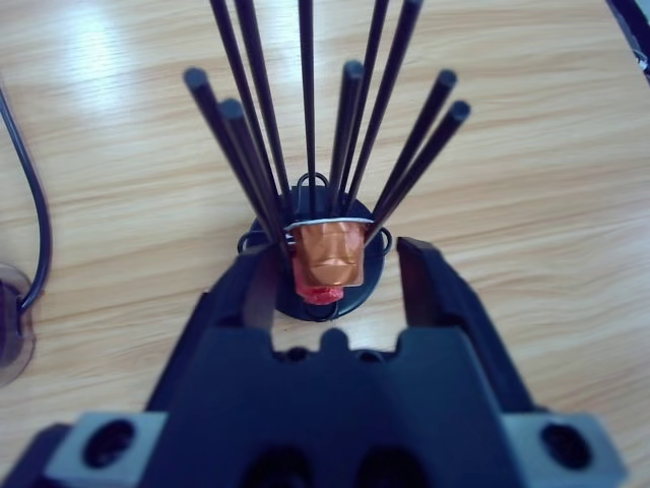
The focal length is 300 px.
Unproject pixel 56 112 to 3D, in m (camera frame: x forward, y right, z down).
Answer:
(0.261, -0.248, -0.130)

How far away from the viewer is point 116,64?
0.275 meters

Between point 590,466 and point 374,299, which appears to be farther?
point 374,299

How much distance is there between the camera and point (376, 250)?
248 mm

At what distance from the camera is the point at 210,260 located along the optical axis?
0.245 meters

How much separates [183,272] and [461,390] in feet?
0.784

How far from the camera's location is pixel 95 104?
26.6cm

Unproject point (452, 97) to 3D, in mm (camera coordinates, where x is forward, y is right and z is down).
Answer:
(296, 117, -159)

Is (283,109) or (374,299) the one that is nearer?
(374,299)

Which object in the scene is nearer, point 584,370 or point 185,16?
point 584,370

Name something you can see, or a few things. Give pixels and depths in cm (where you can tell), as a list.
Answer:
- black rod holder [310, 124]
- orange capsule [326, 255]: 10.4 cm

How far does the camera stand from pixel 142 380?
8.75 inches

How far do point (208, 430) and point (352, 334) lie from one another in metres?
0.202

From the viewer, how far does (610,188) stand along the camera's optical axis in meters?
0.288

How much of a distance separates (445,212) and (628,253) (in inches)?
7.02

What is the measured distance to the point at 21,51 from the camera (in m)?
0.272

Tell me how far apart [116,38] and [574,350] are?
504 mm

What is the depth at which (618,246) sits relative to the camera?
10.84 inches
